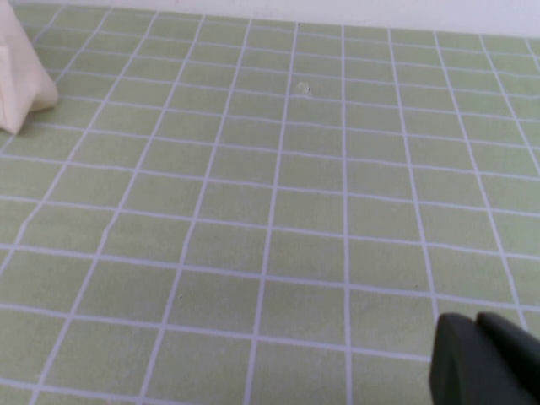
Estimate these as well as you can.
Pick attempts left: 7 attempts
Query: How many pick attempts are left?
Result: There are 7 attempts left.
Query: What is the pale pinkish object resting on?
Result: The pale pinkish object is resting on a green surface with a grid of lines.
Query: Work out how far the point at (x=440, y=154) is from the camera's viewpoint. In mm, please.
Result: 432 millimeters
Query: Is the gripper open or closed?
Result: Can't tell from this view
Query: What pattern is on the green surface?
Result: It has a grid of pale lines forming squares.
